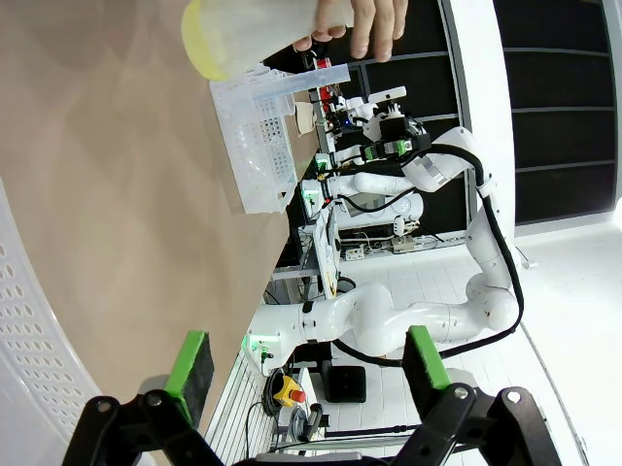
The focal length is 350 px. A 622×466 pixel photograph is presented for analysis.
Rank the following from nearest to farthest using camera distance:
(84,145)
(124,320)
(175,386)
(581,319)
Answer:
(175,386) → (84,145) → (124,320) → (581,319)

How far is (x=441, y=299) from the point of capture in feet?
12.829

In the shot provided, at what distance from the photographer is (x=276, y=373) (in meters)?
0.999

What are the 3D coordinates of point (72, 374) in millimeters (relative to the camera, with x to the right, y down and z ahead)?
(-135, 77, 157)

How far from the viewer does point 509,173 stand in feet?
13.028

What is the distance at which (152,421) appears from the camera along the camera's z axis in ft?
0.276

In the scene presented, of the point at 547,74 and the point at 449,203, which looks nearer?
the point at 547,74

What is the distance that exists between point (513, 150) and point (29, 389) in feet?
15.513

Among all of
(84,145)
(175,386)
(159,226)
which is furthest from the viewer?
(159,226)

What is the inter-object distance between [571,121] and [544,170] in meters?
0.781

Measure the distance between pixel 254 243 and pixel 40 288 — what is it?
0.564 meters

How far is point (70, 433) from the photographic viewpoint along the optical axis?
18.6 centimetres

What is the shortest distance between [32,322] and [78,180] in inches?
6.41

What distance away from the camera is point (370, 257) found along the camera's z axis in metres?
5.169

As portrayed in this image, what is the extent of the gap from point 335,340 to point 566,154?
4.546 metres

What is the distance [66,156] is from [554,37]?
484.3 centimetres

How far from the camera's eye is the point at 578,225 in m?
4.090

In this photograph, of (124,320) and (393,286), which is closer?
(124,320)

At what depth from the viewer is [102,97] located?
297mm

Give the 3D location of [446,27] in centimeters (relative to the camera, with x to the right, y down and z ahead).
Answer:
(161.2, -249.7, 341.4)

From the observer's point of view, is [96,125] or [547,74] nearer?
[96,125]

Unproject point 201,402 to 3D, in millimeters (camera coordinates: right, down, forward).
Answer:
(-42, 63, 121)

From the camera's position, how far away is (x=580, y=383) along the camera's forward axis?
6.991ft
